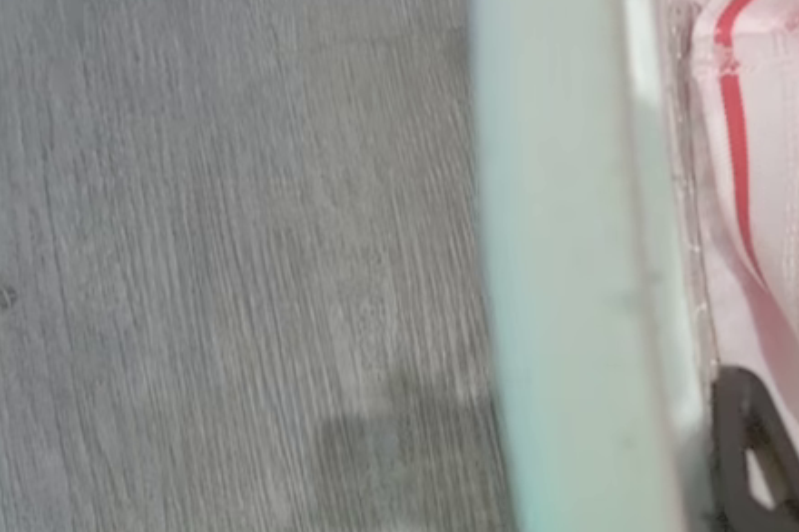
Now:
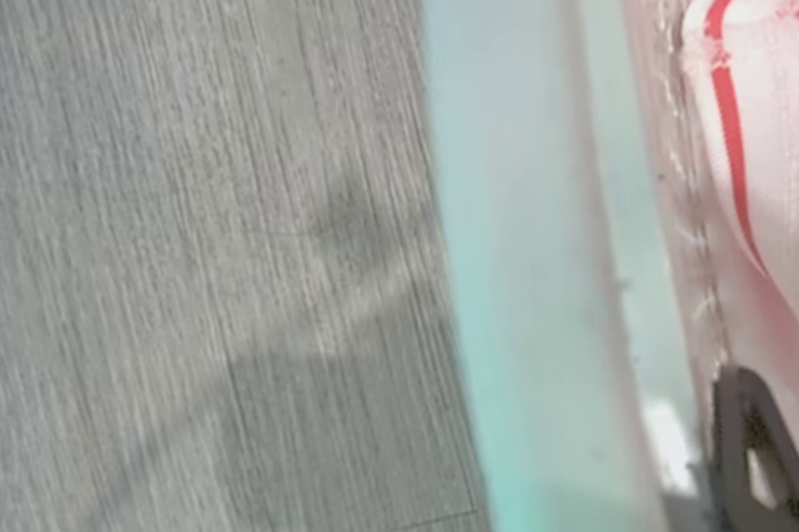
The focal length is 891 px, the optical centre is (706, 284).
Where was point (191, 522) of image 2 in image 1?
[224, 30]
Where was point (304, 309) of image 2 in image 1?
out of view
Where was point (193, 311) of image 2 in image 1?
out of view
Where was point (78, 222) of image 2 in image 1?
out of view
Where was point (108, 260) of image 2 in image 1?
out of view
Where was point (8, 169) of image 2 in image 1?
out of view
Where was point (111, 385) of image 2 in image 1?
out of view
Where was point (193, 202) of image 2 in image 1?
out of view
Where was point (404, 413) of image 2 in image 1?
out of view
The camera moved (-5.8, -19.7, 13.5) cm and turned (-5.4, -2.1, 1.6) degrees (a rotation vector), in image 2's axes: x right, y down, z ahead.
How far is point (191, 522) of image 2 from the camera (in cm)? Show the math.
Same point in image 1: (224, 30)
Lens distortion: small
With the camera's turn undone = (224, 30) rotated by (5.4, 2.1, -1.6) degrees = (243, -44)
Disparity in y = -44 - 522 = -566 px
Pixels from centre = -44 - 284 = -328 px
Depth = (focal length * move down - pixels from centre * move ahead) / disparity = (891 * (-19.7) - (-328) * 13.5) / (-566) = (-17552.7 - (-4428)) / (-566) = -13124.7 / (-566) = 23.2 cm
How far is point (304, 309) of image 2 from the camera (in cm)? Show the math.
Same point in image 1: out of view, so can't triangulate
Estimated depth: about 22.8 cm
